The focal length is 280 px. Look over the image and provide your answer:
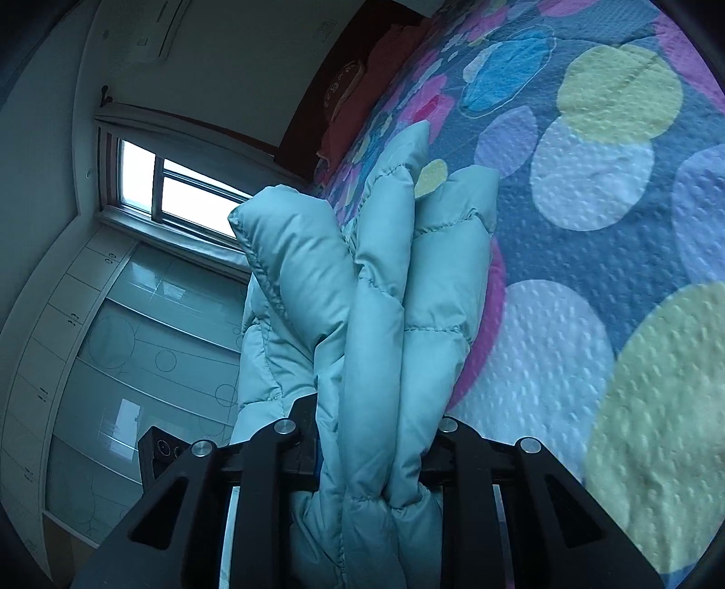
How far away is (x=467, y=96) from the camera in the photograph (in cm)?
25.2

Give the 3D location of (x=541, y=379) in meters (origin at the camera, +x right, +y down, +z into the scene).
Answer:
(0.077, 0.034, 0.103)

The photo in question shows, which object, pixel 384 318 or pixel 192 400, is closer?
pixel 384 318

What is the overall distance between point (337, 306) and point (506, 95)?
10.14 inches

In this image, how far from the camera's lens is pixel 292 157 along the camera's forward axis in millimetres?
1688

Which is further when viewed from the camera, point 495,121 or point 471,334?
point 495,121

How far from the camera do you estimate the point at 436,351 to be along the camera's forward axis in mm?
82

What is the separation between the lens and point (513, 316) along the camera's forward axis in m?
0.131

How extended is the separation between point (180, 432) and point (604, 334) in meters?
2.411

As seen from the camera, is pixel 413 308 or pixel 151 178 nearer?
pixel 413 308

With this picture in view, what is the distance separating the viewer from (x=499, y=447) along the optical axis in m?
0.069

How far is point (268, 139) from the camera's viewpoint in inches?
65.04

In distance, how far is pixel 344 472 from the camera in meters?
0.065

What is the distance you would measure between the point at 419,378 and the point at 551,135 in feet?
0.584

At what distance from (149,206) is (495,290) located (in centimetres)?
316.3

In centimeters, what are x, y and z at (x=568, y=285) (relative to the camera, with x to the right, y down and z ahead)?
(9.4, -0.9, 10.5)

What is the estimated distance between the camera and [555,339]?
0.340 feet
